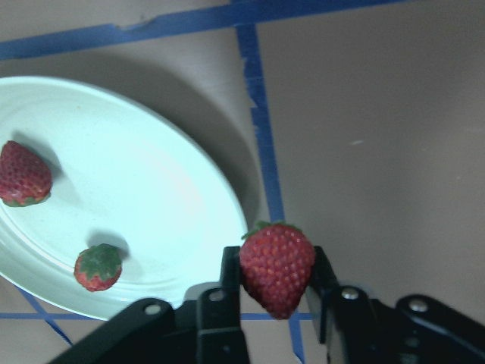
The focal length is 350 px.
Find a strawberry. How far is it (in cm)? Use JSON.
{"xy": [276, 255], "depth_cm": 13.0}
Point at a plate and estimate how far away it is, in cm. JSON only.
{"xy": [137, 189], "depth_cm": 22.1}
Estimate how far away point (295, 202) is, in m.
0.22
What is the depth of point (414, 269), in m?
0.25
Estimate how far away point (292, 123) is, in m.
0.19
